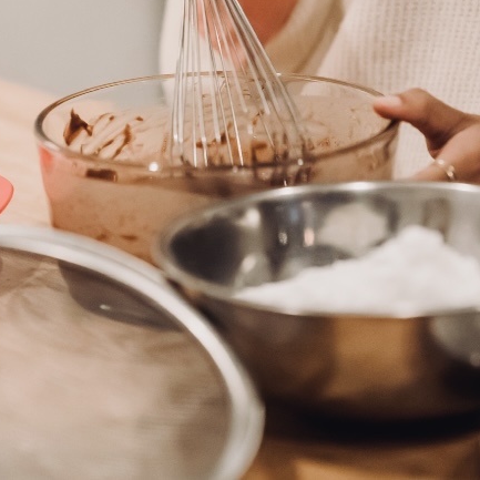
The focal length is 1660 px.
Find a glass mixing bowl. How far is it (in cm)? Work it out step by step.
Position in the image: (157, 190)
Endpoints: (42, 172), (397, 132)
Size in pixels = sqrt((397 - 42)^2 + (172 - 132)^2) = 357 px
True size ≈ 19.9 cm
Depth = focal length * true size / size in pixels = 1660 * 19.9 / 357 = 92.5 cm
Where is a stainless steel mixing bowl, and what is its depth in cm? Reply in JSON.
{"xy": [371, 341], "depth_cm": 77.2}
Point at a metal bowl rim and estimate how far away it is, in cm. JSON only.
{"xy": [367, 187], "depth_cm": 87.4}
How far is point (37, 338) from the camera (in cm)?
84.6
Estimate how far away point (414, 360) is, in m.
0.779
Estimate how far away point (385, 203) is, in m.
0.872
